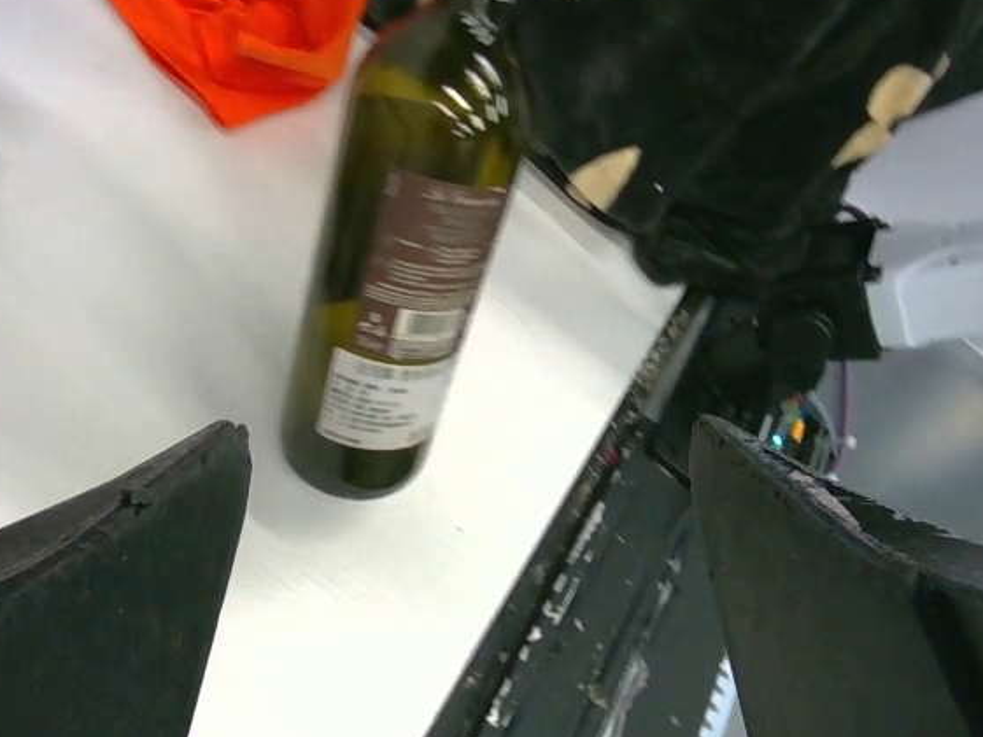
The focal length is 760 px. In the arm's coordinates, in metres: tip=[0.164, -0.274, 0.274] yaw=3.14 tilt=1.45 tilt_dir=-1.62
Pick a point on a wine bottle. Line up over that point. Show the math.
Wine bottle: at (435, 119)
Spot straight below the gripper: (261, 653)
Offset right in the image: about 0.008 m
Offset up in the image: about 0.145 m
Image right, in the arm's axes = (cos(yaw), sin(yaw)) = (cos(3.14), sin(3.14)) = (-1.000, 0.002)
Image up, in the arm's axes = (-sin(yaw), cos(yaw)) = (-0.002, -1.000)
Move = offset right * image right + offset up * image up = 0.008 * (-1.000, 0.002) + 0.145 * (-0.002, -1.000) = (-0.008, -0.145) m
Goal = tip + move = (0.164, -0.274) + (-0.008, -0.145) = (0.156, -0.419) m
Length of the move = sqrt((-0.008)^2 + (-0.145)^2) = 0.145 m
Lined up already (within 0.02 m)? 0.145 >= 0.02, so no
